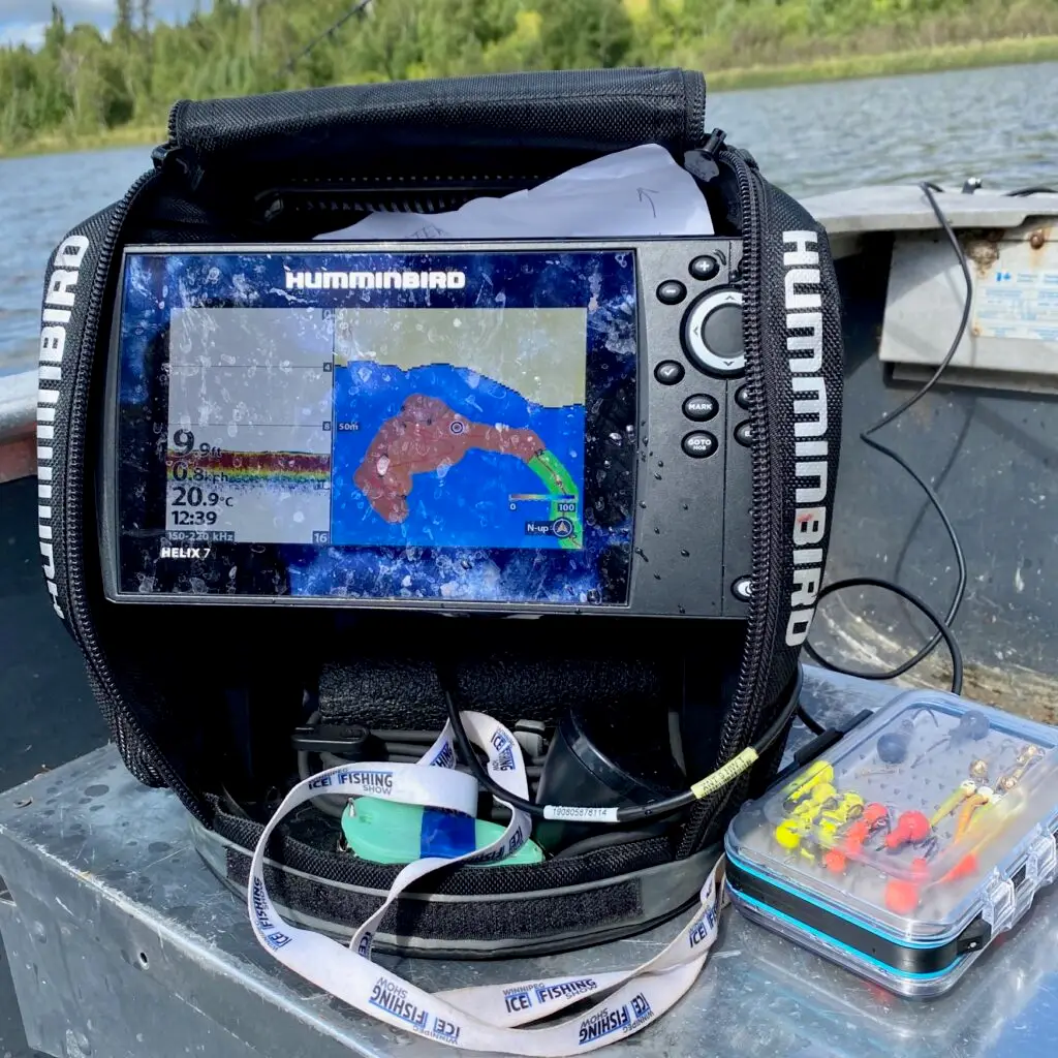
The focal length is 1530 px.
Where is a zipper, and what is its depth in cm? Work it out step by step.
Position in the image: (761, 505)
Opposite edges: (693, 849), (751, 167)
Span in pixels = √((751 - 693)² + (849 - 167)²) = 684 px
Real span ≈ 23.9 cm
Depth = focal length × real span / span in pixels = 1530 × 23.9 / 684 = 53.5 cm
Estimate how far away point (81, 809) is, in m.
0.66
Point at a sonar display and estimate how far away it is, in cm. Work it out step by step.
Position in the image: (379, 427)
Opposite edges: (169, 424), (582, 430)
Span in pixels = √((582 - 169)² + (430 - 424)²) = 413 px
Real span ≈ 15.3 cm
Depth = focal length × real span / span in pixels = 1530 × 15.3 / 413 = 56.7 cm
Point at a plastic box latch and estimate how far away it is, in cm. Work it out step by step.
Position in the image: (999, 904)
Opposite edges: (995, 935), (1000, 874)
Span in pixels = √((1000 - 995)² + (935 - 874)²) = 61 px
Real span ≈ 2.2 cm
Depth = focal length × real span / span in pixels = 1530 × 2.2 / 61 = 55.2 cm
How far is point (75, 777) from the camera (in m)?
0.69
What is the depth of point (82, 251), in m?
0.57
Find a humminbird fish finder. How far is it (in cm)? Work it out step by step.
Position in the image: (429, 429)
Opposite edges: (105, 424), (746, 429)
Span in pixels = √((746 - 105)² + (429 - 424)²) = 641 px
Real span ≈ 23.7 cm
Depth = focal length × real span / span in pixels = 1530 × 23.7 / 641 = 56.6 cm
